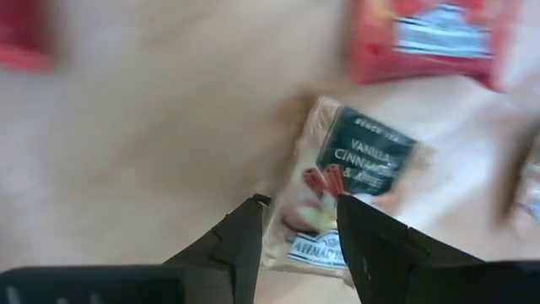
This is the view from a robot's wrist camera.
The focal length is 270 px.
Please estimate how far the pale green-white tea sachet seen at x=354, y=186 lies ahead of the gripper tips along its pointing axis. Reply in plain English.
The remaining forward travel before the fingers are even with the pale green-white tea sachet seen at x=354, y=186 is 8 mm.

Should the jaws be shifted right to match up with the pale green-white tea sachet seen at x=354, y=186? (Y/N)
Y.

